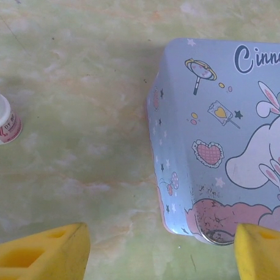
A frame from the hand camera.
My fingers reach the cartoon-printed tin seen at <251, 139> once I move 0.055 m to the right, 0.003 m up and 0.064 m forward.
